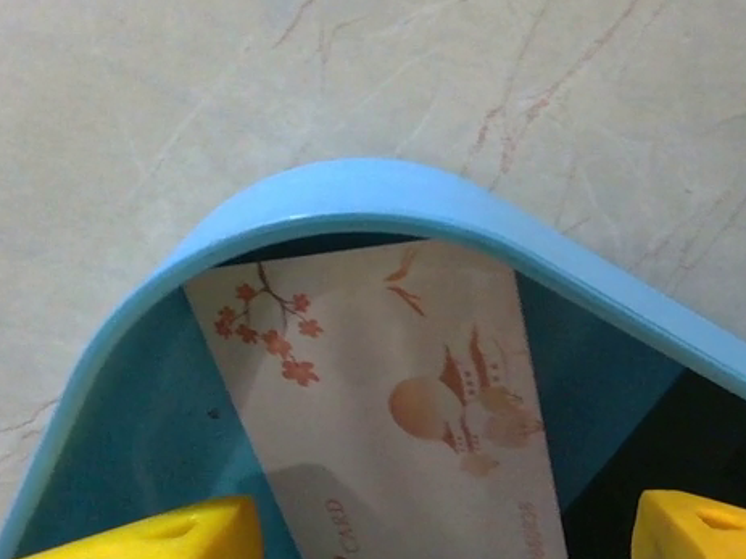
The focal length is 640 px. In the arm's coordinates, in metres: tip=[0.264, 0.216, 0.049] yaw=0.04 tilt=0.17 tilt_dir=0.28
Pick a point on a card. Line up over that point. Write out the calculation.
Card: pixel (374, 363)
Spot straight below the gripper: (431, 463)
Gap right in the picture ≈ -0.008 m
Gap up in the picture ≈ 0.018 m
Picture right, in the arm's axes = (cos(yaw), sin(yaw)) = (cos(0.04), sin(0.04)) = (0.999, 0.040)
Picture up, in the arm's axes = (-sin(yaw), cos(yaw)) = (-0.040, 0.999)
Move = gap right × picture right + gap up × picture up = -0.008 × (0.999, 0.040) + 0.018 × (-0.040, 0.999) = (-0.009, 0.018) m
Goal = tip + move = (0.264, 0.216) + (-0.009, 0.018) = (0.255, 0.234) m
Length of the move = √((-0.009)² + 0.018²) = 0.02012 m
Already lined up (within 0.02 m)? 0.02012 ≥ 0.02, so no
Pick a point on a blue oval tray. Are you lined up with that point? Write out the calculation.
Blue oval tray: pixel (145, 438)
Spot straight below the gripper: (431, 463)
Gap right in the picture ≈ -0.048 m
Gap up in the picture ≈ 0.002 m
Picture right, in the arm's axes = (cos(yaw), sin(yaw)) = (cos(0.04), sin(0.04)) = (0.999, 0.040)
Picture up, in the arm's axes = (-sin(yaw), cos(yaw)) = (-0.040, 0.999)
Move = gap right × picture right + gap up × picture up = -0.048 × (0.999, 0.040) + 0.002 × (-0.040, 0.999) = (-0.048, 0.000) m
Goal = tip + move = (0.264, 0.216) + (-0.048, 0.000) = (0.216, 0.216) m
Length of the move = √((-0.048)² + 0.000²) = 0.048 m
Lined up (within 0.02 m)? 0.048 ≥ 0.02, so no
